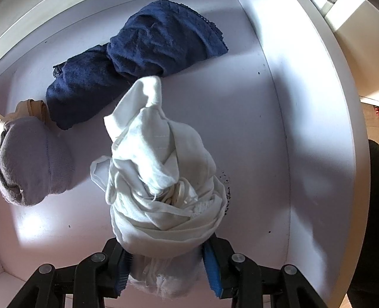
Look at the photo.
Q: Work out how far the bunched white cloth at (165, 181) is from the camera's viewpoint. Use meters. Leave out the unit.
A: 0.076
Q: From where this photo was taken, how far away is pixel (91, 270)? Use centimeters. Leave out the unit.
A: 5.7
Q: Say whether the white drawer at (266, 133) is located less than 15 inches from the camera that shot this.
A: Yes.
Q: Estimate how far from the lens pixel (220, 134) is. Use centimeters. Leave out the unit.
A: 16.7
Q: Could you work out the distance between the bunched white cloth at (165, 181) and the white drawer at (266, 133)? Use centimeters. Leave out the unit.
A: 12.8
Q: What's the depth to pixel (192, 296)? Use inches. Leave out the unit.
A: 5.7
